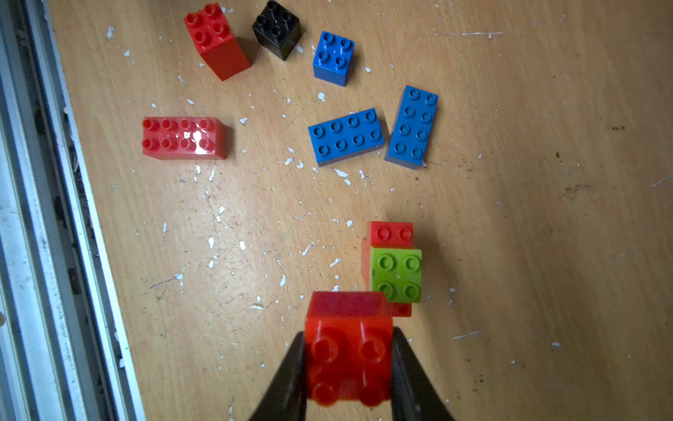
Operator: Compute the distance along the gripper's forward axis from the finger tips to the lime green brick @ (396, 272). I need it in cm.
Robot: Approximately 5.3 cm
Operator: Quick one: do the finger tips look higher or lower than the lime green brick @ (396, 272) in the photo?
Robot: Lower
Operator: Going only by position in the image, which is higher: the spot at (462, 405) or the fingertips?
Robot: The fingertips
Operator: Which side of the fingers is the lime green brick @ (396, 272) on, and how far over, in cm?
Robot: 3.4 cm right
